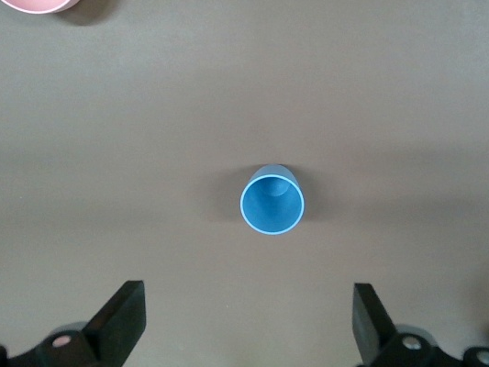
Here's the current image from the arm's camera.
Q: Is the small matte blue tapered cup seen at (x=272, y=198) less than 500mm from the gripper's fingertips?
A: yes
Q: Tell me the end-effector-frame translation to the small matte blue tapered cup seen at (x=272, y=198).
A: right 9mm, then down 37mm, then forward 368mm
